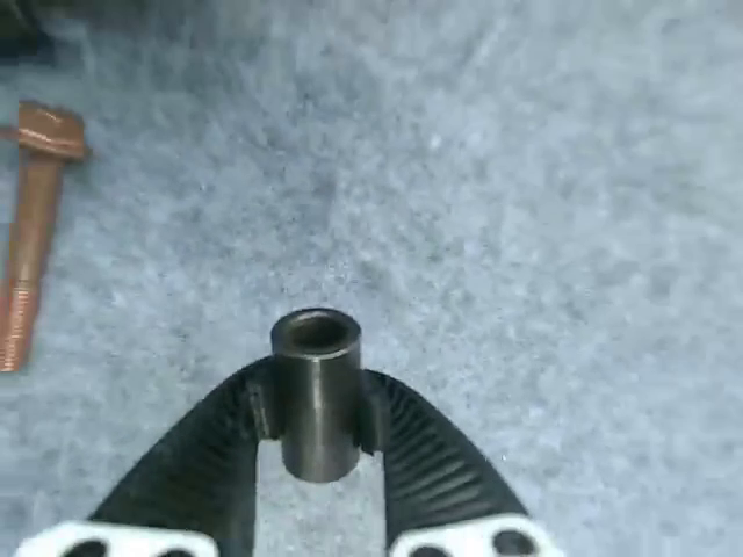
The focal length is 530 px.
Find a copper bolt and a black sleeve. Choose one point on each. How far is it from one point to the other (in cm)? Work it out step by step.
Copper bolt: at (33, 222), depth ≈ 13.2 cm
Black sleeve: at (317, 396), depth ≈ 10.6 cm
Difference across the image ≈ 8.2 cm
Depth difference = 13.2 − 10.6 = 2.6 cm
Distance = √(difference across the image² + depth difference²) = √(8.2² + 2.6²) = 8.6 cm
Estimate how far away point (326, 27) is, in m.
0.137
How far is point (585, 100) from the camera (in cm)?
14.8
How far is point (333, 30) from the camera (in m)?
0.138
